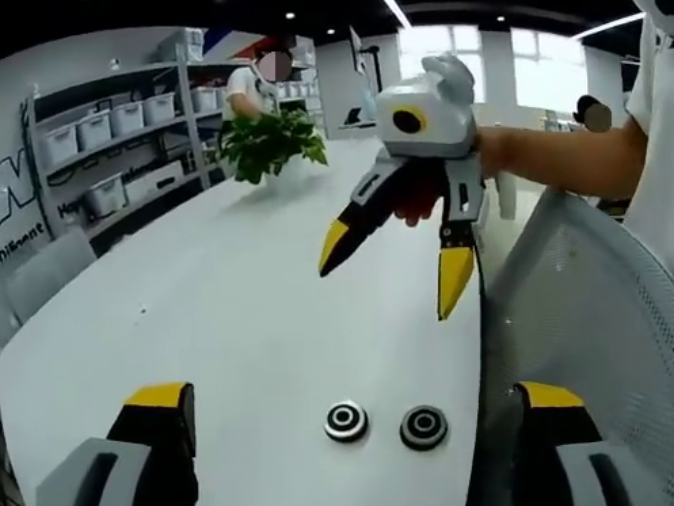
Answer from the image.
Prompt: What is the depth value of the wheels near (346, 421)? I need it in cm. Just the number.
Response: 23.9

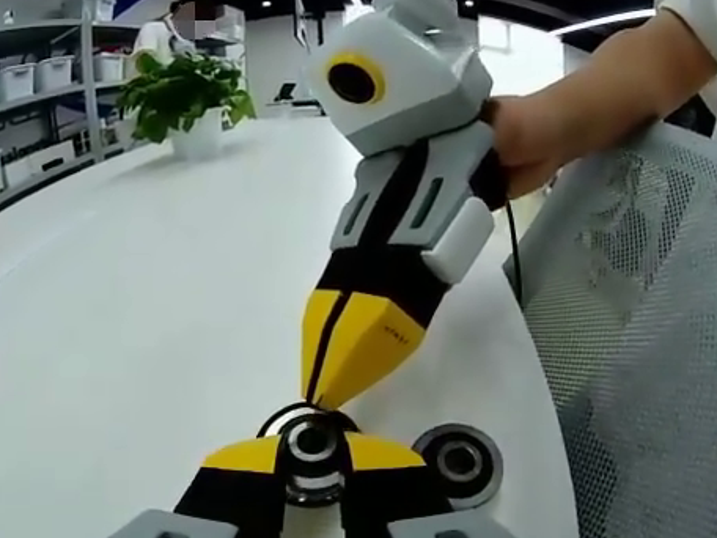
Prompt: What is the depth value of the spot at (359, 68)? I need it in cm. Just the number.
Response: 12.4

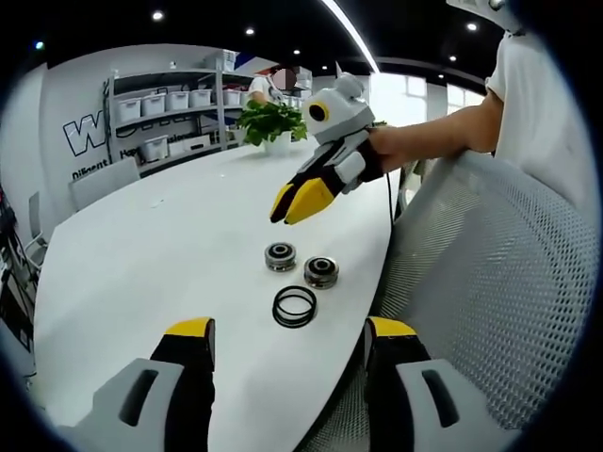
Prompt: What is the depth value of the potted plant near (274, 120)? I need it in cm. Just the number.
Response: 83.7

